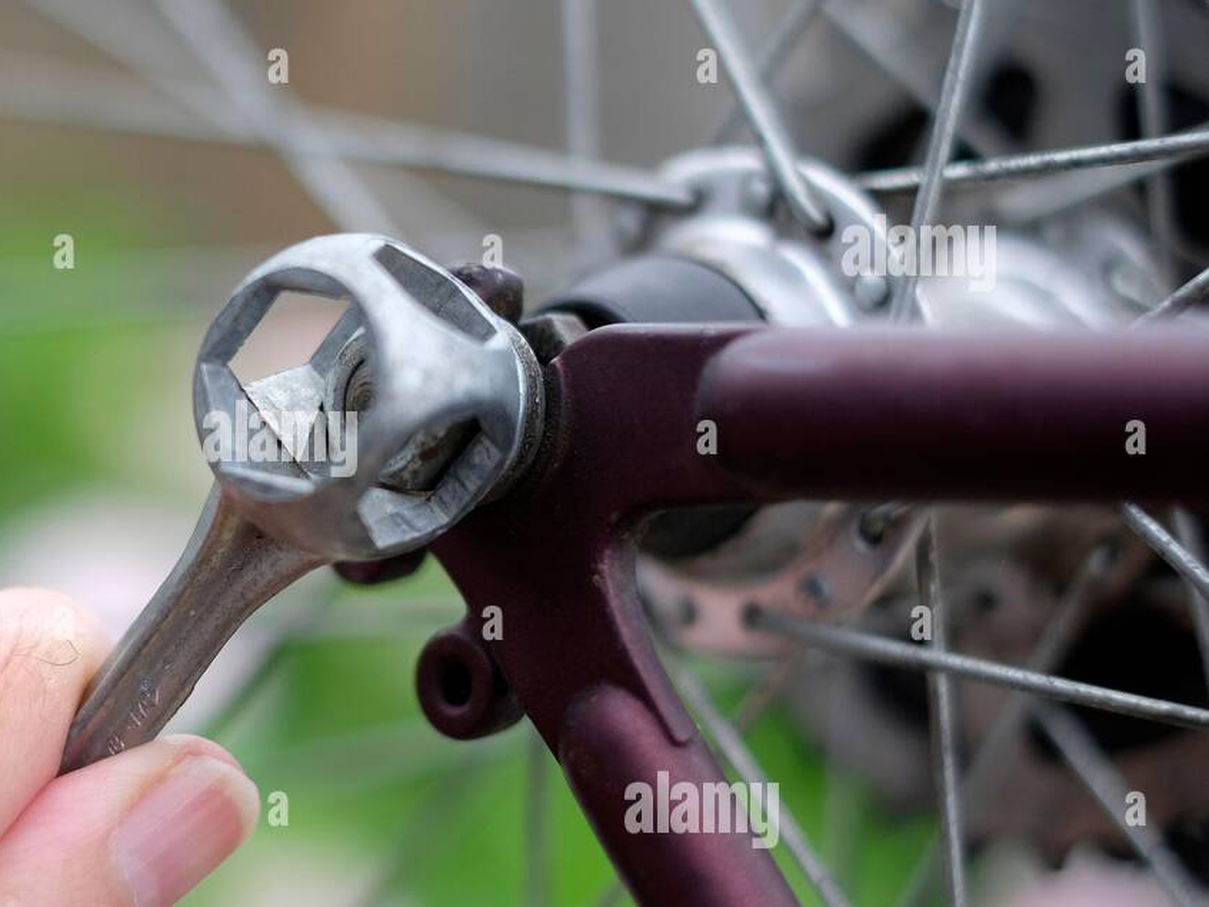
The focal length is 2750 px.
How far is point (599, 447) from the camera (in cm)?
30.4
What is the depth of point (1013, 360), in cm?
26.3
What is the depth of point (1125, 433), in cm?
25.9
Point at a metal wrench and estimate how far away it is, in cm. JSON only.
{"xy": [322, 460], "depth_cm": 29.6}
